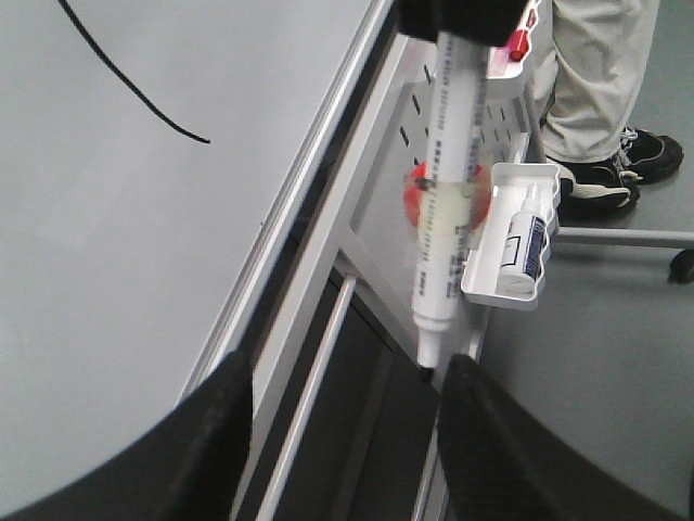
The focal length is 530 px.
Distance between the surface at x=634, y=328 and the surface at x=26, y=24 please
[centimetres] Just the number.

104.7

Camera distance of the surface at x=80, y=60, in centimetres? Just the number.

21.0

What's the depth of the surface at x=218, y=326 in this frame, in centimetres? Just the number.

28.0

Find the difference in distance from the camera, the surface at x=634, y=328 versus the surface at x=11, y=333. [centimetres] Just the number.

79.4

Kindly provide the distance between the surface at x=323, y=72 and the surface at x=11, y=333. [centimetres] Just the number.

23.9

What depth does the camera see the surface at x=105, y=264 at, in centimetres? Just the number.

22.3

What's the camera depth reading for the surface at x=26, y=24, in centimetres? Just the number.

19.2

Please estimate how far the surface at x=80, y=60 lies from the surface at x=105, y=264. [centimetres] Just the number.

8.1

